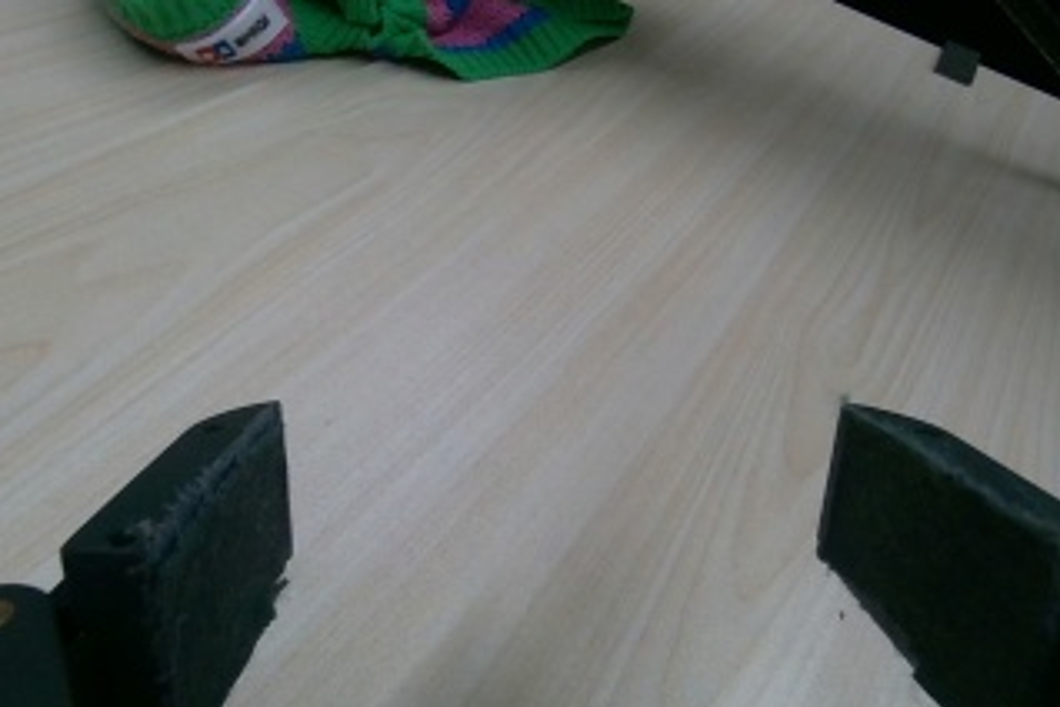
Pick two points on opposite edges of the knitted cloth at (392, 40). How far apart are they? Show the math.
Physical size: about 18.5 cm
Edge pixels: (145, 40), (598, 40)
Size in pixels = 598 - 145 = 453 px
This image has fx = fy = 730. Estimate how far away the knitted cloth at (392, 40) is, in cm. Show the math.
Distance from the camera = focal length * physical size / size in pixels = 730 * 18.5 / 453 = 29.8 cm
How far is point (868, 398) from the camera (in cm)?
21.8
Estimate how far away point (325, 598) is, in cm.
15.0
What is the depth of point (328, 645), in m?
0.145
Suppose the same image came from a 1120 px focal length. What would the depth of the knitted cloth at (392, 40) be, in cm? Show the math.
Distance from the camera = focal length * physical size / size in pixels = 1120 * 18.5 / 453 = 45.7 cm
